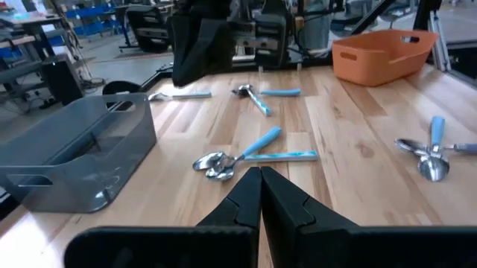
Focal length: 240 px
Input: How far does the light blue handle at (x=272, y=135) sit from the gripper fingertips, in cm?
Output: Approximately 27.8 centimeters
Input: Tell me if the blue patterned handle at (x=307, y=155) is further right than the fingers.
Output: Yes
Input: Along the approach vector, what's the offset from the TCP to the blue patterned handle at (x=307, y=155), in cm?
Output: Approximately 20.3 centimeters
Input: Fingertips to the thin handle at (x=291, y=92): how far, in cm?
Output: Approximately 43.9 centimeters
